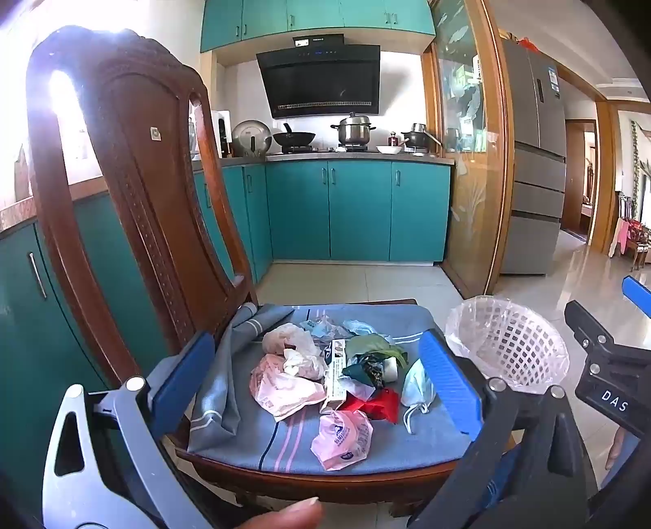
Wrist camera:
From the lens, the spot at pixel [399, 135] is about 1.83m away.
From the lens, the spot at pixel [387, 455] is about 0.23m away.
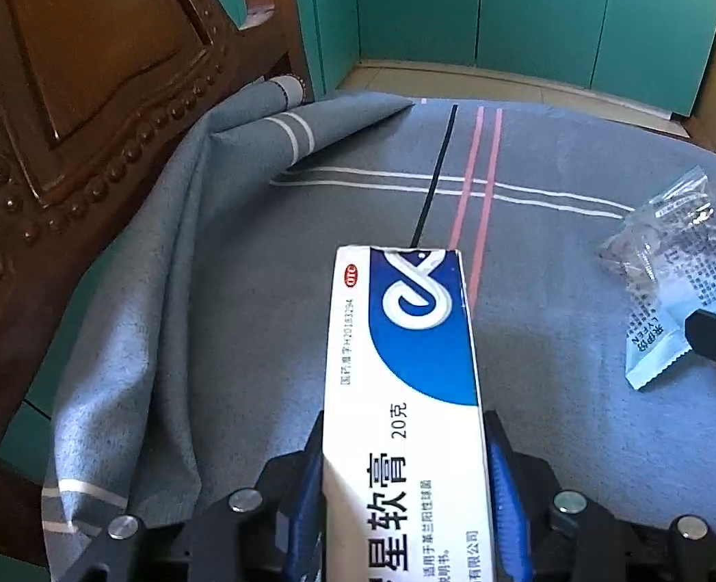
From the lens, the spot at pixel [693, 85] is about 1.02m away.
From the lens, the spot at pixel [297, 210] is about 0.25m away.
